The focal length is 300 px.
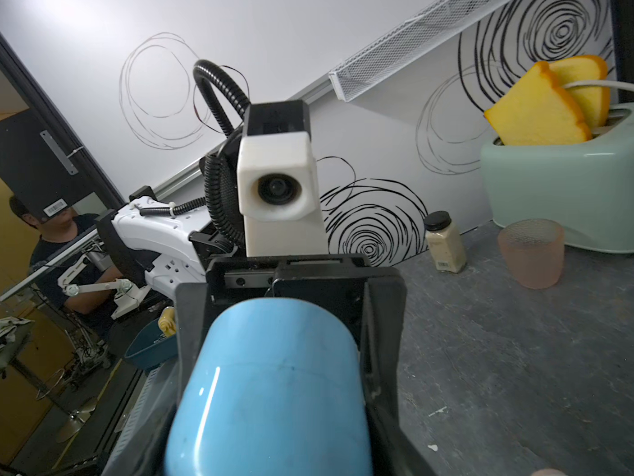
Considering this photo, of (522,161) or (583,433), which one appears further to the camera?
(522,161)

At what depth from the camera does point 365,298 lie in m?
0.158

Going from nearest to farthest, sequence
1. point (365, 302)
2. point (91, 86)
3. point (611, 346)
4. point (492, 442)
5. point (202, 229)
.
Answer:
point (365, 302)
point (202, 229)
point (492, 442)
point (611, 346)
point (91, 86)

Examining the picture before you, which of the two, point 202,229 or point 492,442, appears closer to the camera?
point 202,229

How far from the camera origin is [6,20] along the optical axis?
501 millimetres

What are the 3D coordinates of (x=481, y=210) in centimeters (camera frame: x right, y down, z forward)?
(36.5, -5.8, 76.1)

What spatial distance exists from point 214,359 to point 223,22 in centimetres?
64.8

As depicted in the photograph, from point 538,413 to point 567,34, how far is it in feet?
2.041

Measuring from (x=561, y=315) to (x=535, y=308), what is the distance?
0.029 m

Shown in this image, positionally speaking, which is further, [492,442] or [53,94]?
[53,94]

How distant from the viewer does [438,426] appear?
0.408 m

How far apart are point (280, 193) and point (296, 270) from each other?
48 millimetres

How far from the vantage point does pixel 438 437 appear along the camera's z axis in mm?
397

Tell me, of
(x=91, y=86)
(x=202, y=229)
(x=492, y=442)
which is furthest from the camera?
(x=91, y=86)

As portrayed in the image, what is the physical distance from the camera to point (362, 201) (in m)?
0.727

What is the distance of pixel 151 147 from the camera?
24.48 inches

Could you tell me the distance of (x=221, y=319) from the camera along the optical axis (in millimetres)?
96

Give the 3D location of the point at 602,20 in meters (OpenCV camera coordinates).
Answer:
(0.497, -0.358, 0.641)

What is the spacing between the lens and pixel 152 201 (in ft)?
1.220

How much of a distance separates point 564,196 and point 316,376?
0.555 m

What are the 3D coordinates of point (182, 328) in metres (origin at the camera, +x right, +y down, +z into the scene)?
(-0.070, 0.043, 0.145)

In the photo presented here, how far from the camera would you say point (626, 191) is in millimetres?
449

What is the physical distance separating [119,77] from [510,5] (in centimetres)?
74.3
